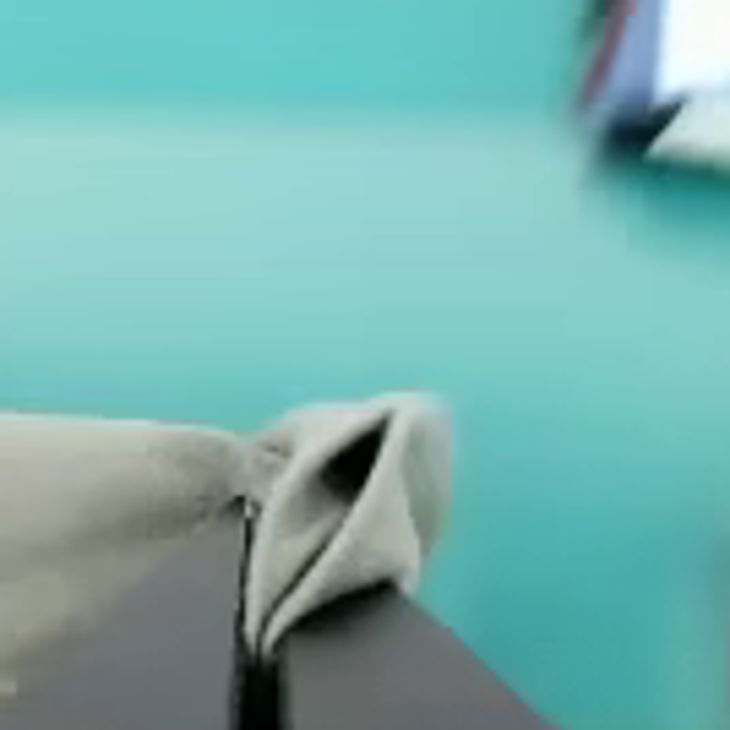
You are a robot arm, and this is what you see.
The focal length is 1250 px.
nearest to cam (the spot at (x=144, y=694)|the spot at (x=155, y=607)) = the spot at (x=144, y=694)
camera-to-spot at (x=460, y=667) distance = 12 centimetres
range to the spot at (x=209, y=596) = 13 centimetres
sensor-to-spot at (x=356, y=661) distance = 12 centimetres
the spot at (x=362, y=678) distance from viewpoint = 11 centimetres
the spot at (x=416, y=683) z-depth = 11 centimetres
